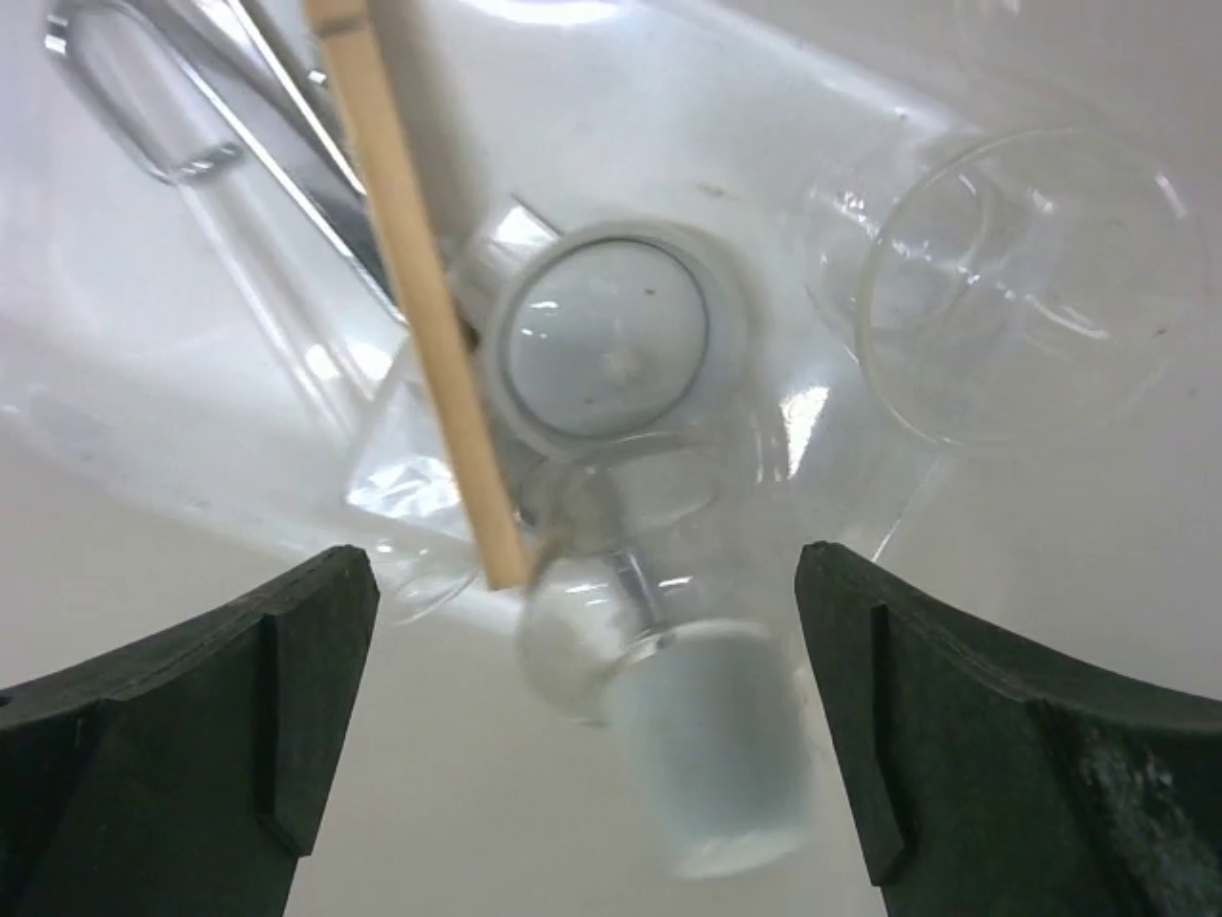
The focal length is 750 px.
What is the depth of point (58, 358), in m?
0.23
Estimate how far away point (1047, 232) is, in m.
0.19
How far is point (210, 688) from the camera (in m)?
0.09
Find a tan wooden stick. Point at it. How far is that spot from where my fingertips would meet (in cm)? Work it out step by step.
Where the fingertips would meet: at (585, 561), depth: about 14.9 cm
Tan wooden stick: at (375, 128), depth: about 17.2 cm
Ahead = object depth - fingertip depth = 17.2 - 14.9 = 2.3 cm
Right of the fingertips: about -5.0 cm
Down from the fingertips: about -9.7 cm
Total distance = sqrt(ahead^2 + right^2 + down^2) = sqrt(2.3^2 + (-5.0)^2 + (-9.7)^2) = 11.2 cm
